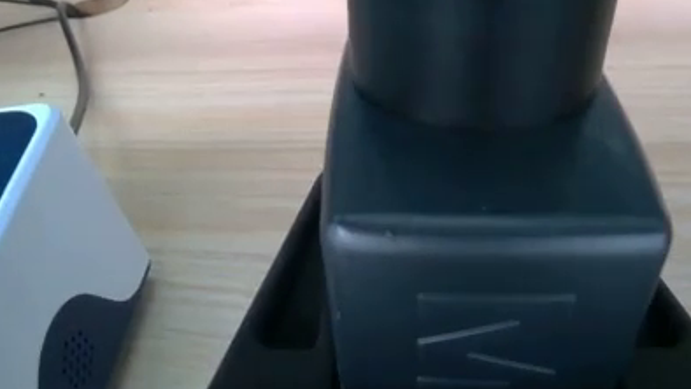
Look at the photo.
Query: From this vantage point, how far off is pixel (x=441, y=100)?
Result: 2.5 inches.
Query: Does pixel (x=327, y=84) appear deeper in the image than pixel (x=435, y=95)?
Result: Yes.
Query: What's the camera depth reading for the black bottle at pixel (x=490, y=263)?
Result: 2.2 inches.
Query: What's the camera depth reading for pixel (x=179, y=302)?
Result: 7.9 inches.
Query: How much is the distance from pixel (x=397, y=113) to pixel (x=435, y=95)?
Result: 0.2 inches.
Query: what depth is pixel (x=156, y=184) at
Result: 10.2 inches.
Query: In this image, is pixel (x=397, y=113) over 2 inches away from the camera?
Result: Yes.
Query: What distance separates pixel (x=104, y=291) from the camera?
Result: 6.9 inches.
